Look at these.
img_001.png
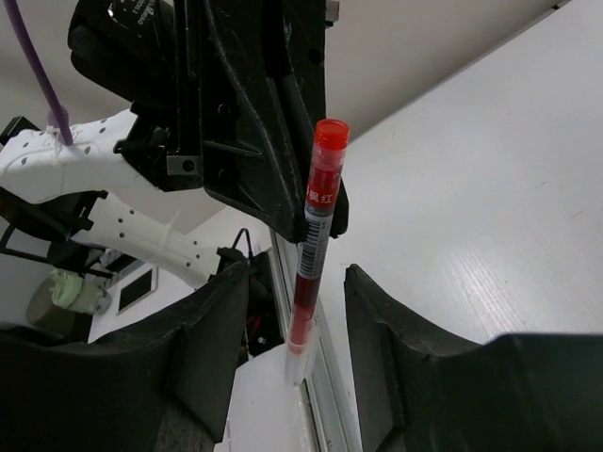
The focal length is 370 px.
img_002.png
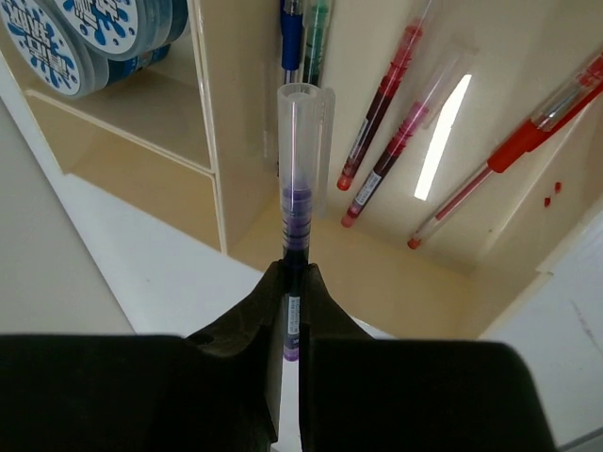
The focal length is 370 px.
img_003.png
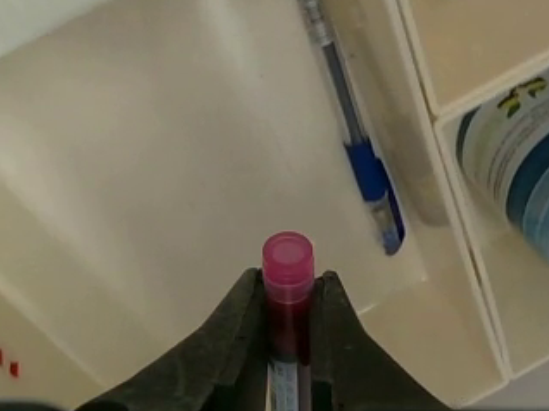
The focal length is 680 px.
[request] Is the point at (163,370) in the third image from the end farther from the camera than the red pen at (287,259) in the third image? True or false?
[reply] false
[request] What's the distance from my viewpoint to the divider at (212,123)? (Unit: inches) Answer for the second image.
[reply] 7.2 in
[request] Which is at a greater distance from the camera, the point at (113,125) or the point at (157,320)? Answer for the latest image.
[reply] the point at (157,320)
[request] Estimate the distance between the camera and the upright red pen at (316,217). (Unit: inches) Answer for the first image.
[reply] 4.6 in
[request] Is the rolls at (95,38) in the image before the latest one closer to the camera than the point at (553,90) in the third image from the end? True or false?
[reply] true
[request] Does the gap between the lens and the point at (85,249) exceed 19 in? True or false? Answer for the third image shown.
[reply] false
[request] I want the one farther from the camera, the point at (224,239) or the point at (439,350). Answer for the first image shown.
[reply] the point at (224,239)
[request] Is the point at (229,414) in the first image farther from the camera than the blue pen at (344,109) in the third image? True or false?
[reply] true
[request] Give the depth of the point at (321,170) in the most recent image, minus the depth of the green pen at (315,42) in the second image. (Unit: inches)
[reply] 3.1 in
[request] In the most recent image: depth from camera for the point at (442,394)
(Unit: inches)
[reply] 11.3 in
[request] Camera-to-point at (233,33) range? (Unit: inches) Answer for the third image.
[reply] 9.1 in
